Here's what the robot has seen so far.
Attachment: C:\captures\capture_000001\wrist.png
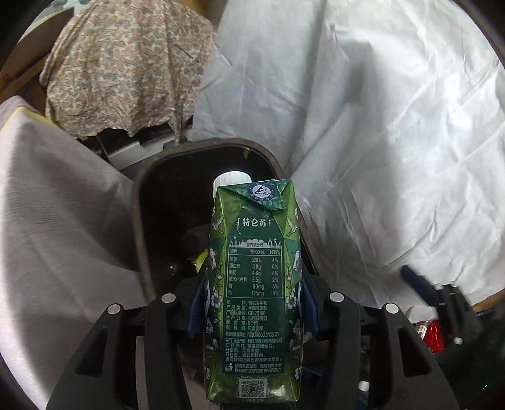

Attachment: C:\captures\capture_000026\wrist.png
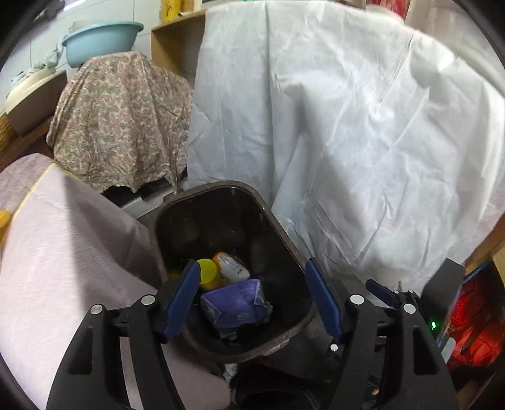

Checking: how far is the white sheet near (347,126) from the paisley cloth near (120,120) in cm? 65.5cm
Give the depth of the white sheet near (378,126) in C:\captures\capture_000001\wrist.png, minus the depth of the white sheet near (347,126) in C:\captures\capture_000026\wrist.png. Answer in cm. -4.9cm
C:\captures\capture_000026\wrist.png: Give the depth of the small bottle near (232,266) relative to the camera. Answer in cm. 51.7cm
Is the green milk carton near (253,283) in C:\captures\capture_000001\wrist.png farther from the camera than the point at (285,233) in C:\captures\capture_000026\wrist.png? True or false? False
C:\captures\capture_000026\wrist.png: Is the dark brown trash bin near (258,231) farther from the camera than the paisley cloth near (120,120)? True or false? False
